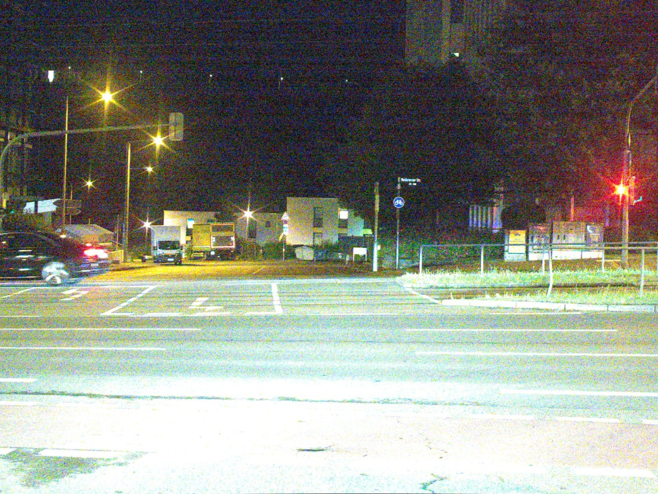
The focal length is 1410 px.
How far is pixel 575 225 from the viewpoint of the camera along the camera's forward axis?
52.5m

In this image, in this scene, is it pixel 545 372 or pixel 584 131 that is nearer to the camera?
pixel 545 372

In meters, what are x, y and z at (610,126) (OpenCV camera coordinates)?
(10.41, -4.43, 52.04)

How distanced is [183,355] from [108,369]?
1.76 meters

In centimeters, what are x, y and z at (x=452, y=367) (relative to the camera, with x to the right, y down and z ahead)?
(137, 133, 1566)

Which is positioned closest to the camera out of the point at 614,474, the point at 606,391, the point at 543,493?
the point at 543,493

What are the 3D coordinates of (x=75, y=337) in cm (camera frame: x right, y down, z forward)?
(-342, 122, 1913)

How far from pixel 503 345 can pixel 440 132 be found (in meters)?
40.1

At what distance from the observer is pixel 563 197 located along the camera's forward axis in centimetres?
5097

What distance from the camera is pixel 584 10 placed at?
51.9 meters

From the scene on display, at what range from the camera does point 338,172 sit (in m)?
78.3

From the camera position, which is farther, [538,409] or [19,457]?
[538,409]

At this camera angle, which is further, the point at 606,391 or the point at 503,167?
the point at 503,167

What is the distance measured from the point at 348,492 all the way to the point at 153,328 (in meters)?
12.5

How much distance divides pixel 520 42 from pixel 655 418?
144ft

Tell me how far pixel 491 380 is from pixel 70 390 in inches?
168

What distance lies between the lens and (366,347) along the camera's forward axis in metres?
17.9

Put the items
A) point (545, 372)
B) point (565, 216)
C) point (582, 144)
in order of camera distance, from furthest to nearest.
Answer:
point (565, 216)
point (582, 144)
point (545, 372)

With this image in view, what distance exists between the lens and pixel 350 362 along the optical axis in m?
16.0

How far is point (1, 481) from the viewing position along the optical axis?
8.46 m

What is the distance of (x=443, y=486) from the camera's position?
28.3 ft

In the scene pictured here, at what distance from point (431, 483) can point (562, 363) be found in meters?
7.70

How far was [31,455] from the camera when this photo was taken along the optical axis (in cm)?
936
